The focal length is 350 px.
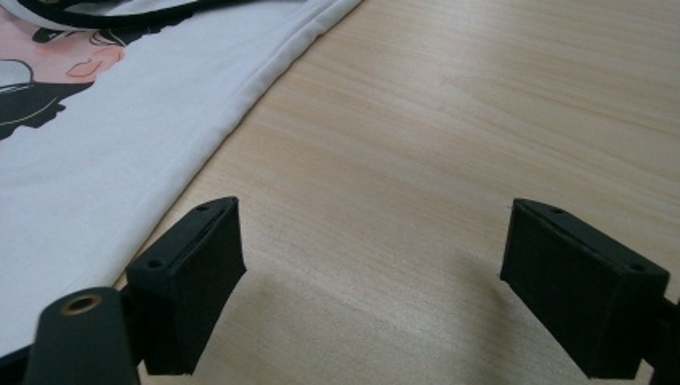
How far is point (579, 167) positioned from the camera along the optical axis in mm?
135

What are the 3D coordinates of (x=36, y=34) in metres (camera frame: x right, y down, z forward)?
(-0.156, -0.081, 0.178)

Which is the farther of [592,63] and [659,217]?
[592,63]

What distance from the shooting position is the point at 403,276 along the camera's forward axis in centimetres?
11.2

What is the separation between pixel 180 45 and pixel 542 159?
174 millimetres

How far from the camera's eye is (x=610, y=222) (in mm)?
123

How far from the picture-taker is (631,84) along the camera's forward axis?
160 millimetres

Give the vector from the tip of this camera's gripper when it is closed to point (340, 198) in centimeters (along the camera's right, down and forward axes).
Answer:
(-0.8, -0.4, 1.5)

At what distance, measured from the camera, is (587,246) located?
0.067m

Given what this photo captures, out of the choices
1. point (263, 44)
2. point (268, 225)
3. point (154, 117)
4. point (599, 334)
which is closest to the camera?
point (599, 334)

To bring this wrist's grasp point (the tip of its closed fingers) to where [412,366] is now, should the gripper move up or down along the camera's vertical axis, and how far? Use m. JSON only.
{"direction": "down", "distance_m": 0.042}

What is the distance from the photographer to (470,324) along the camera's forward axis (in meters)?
0.104

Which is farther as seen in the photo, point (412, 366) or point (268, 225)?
point (268, 225)

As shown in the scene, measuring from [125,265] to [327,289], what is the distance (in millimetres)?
66

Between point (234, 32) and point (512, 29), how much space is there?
0.475ft

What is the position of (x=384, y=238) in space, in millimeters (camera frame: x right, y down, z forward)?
(15, 16, 119)

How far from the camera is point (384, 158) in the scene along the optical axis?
0.452 ft

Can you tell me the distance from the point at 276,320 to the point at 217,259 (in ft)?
0.122

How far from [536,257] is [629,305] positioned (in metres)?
0.021

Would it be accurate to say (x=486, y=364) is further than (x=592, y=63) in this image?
No

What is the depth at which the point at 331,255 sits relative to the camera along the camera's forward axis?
0.116 m

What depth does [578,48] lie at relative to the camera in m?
0.174

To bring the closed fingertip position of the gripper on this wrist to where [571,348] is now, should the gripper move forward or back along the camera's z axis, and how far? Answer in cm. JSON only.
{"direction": "back", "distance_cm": 4.2}

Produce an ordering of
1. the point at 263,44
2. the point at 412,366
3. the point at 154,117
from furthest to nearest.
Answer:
1. the point at 263,44
2. the point at 154,117
3. the point at 412,366

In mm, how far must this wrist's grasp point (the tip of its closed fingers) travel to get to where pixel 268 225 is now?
35

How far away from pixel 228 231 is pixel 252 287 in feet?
0.109

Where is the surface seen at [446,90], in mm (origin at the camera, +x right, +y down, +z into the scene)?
(49, -46, 158)
